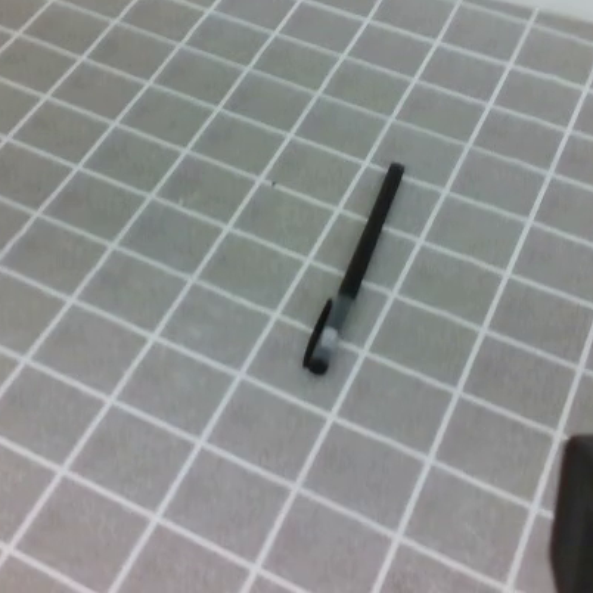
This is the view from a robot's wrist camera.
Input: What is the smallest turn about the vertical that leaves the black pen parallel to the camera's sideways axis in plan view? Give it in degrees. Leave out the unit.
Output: 69
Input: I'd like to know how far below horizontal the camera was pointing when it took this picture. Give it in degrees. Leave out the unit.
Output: 57
